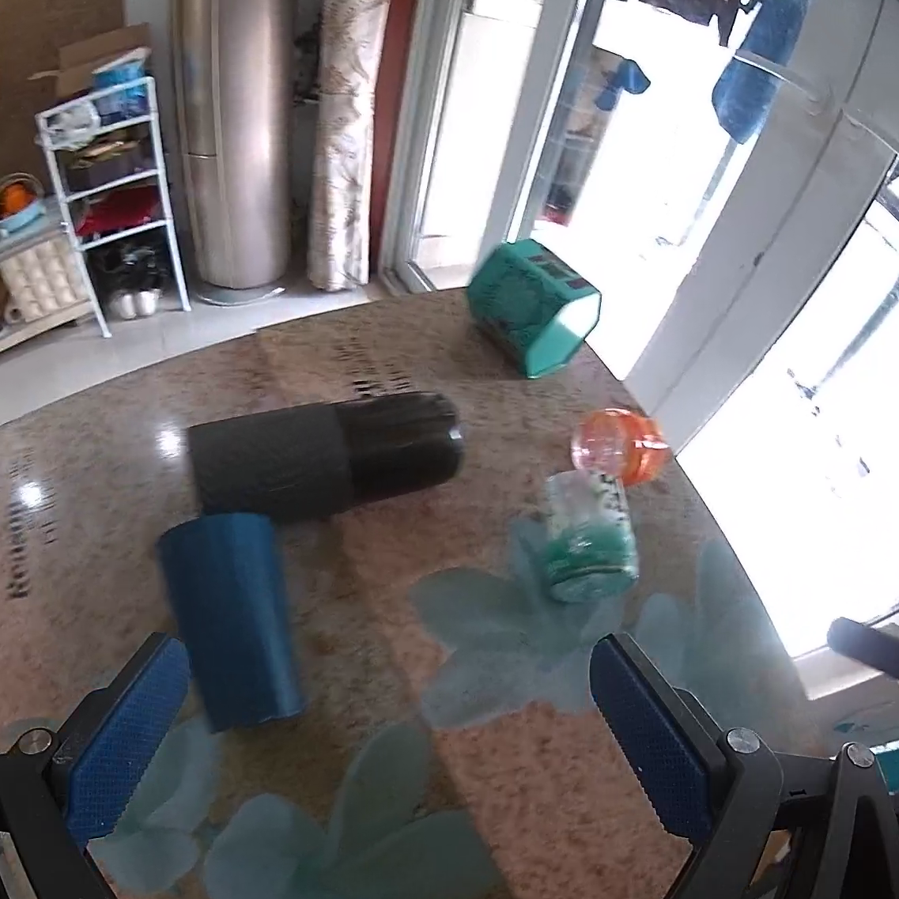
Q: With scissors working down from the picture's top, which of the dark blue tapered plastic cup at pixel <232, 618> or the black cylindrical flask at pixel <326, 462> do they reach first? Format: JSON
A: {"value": "the black cylindrical flask"}
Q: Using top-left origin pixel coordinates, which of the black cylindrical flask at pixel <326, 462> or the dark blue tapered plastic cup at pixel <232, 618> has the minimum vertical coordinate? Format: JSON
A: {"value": "the black cylindrical flask"}
